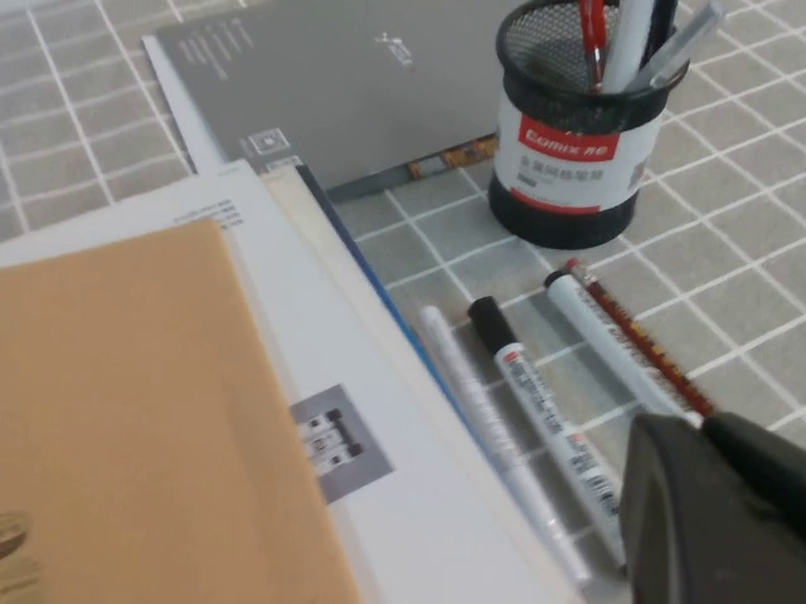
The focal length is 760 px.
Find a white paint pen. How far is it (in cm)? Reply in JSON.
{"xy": [567, 443], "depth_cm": 32.5}
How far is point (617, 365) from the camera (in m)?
0.356
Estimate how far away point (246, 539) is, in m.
0.256
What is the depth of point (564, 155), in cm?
36.6
